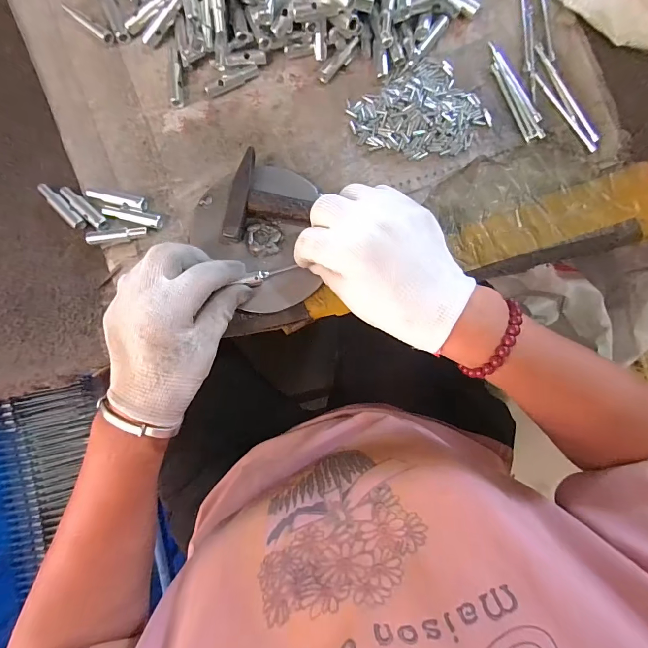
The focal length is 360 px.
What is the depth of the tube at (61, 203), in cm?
31.8
